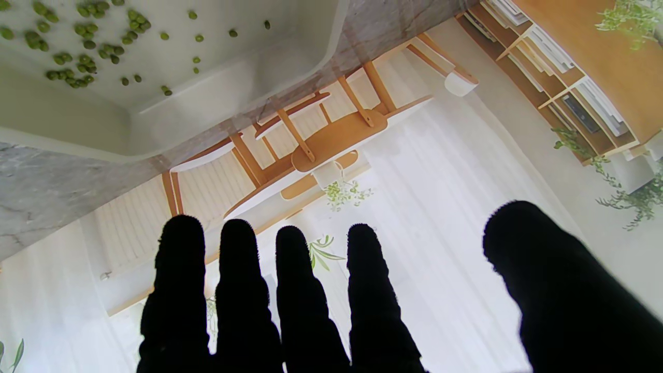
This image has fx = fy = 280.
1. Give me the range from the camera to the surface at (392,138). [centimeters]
I'd say 48.0 centimeters.
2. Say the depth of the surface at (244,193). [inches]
19.4 inches from the camera.
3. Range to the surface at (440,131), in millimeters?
476 millimeters from the camera.
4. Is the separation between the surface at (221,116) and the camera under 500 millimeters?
yep
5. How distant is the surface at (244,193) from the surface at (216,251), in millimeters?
It comes to 107 millimeters.
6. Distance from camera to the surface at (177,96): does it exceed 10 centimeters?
yep
